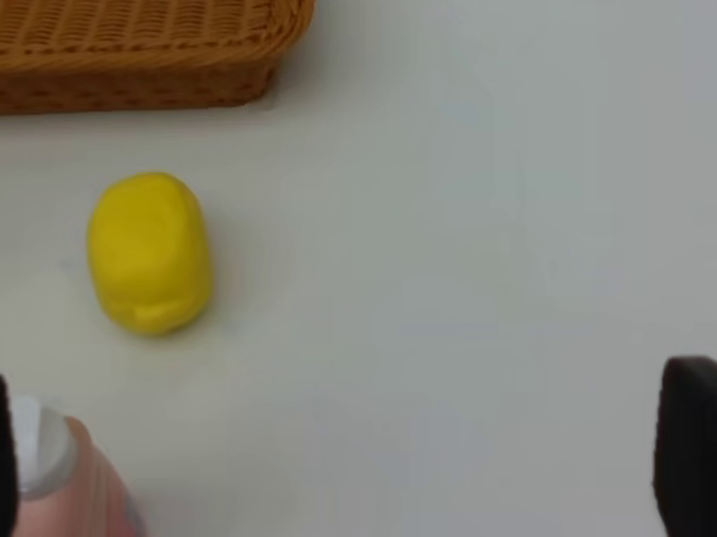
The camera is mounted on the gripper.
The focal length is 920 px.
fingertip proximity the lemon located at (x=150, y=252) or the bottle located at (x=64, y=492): the bottle
